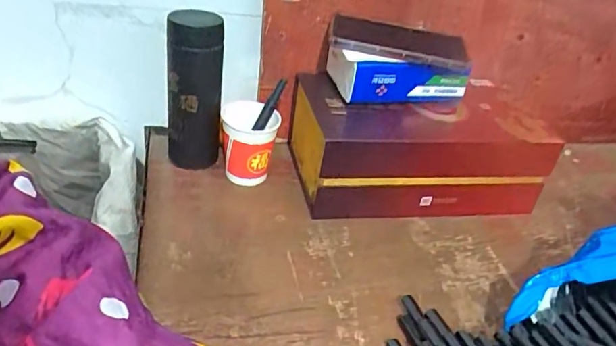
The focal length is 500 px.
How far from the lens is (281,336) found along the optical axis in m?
0.441

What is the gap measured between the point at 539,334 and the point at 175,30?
0.461 metres

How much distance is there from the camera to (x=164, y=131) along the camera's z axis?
2.170 ft

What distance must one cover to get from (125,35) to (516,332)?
1.816 feet

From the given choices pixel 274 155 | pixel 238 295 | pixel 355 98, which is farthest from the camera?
pixel 274 155

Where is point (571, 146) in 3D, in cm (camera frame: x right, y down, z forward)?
(42.9, -4.3, 81.3)

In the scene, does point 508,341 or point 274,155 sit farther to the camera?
point 274,155

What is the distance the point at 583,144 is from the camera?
0.824 meters

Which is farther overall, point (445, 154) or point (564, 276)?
point (445, 154)

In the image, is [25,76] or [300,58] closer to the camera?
[25,76]

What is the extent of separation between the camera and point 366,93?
1.941 feet

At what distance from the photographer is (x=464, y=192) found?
2.004ft

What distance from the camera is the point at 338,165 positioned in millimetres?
549

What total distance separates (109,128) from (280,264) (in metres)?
0.272

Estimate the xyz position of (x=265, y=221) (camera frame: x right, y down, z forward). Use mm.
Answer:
(-49, 55, 572)

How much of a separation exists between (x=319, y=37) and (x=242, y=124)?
157 millimetres

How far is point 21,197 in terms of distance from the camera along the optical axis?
289 millimetres

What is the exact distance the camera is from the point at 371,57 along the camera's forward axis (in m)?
0.558

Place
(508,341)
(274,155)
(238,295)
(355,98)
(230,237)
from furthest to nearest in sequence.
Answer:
(274,155)
(355,98)
(230,237)
(238,295)
(508,341)

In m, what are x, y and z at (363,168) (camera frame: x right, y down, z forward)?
(0.062, -0.005, 0.558)

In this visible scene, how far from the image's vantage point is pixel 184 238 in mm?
532

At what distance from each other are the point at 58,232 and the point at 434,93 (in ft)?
1.555

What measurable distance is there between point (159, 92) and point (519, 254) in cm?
48.8
